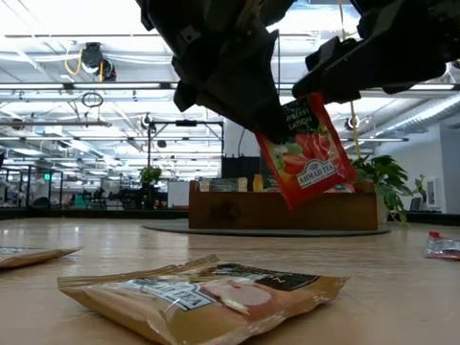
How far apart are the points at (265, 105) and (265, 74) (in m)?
0.022
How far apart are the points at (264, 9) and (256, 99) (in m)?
0.083
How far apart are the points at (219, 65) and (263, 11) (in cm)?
9.0
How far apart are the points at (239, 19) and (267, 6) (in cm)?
7.8
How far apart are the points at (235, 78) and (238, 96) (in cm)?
1.4
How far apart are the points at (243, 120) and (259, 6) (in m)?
0.090
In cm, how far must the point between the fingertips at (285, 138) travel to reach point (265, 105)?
3.2
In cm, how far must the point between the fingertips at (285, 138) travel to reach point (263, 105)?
3.3
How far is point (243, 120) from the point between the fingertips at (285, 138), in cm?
3.5
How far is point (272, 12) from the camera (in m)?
0.262
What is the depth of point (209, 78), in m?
0.211
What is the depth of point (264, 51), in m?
0.221
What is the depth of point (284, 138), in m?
0.239
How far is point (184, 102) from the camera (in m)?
0.288
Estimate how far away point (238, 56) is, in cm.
20.3
